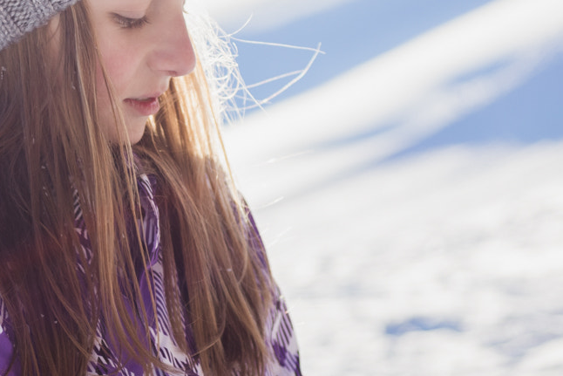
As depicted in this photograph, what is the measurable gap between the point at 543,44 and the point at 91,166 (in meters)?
5.78

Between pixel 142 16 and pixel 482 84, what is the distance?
198 inches

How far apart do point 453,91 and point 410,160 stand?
3.37 feet

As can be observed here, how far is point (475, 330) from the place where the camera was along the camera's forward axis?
10.9 ft

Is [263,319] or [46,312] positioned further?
[263,319]

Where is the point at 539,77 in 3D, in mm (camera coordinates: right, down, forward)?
(1759, -768, 6090)

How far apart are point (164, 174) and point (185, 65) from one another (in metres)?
0.29

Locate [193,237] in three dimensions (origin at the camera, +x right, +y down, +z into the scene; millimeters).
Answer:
(-160, 88, 1564)

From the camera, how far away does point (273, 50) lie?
7.54m

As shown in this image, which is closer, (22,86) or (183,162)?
(22,86)

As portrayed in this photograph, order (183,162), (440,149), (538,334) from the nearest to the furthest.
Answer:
(183,162)
(538,334)
(440,149)

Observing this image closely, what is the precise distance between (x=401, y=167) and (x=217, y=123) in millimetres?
3611

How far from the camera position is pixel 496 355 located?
10.3 ft

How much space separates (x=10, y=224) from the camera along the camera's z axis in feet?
4.18

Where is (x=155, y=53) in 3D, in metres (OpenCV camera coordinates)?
(-0.20, -0.22, 1.37)

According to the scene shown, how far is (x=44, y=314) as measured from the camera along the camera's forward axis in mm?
1258

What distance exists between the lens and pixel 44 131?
52.0 inches

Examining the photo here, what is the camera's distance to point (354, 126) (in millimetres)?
5837

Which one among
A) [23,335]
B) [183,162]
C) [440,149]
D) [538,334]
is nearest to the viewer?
[23,335]

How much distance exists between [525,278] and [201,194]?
231 cm

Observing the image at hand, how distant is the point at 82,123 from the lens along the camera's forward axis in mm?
1319

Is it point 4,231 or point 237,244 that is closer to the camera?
point 4,231

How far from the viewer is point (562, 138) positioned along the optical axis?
209 inches
